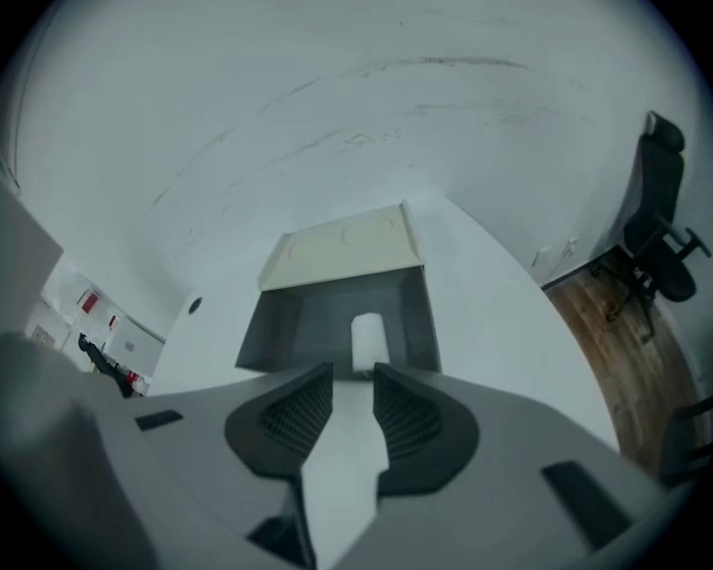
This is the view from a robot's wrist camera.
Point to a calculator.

I can't tell, because I don't see any calculator.

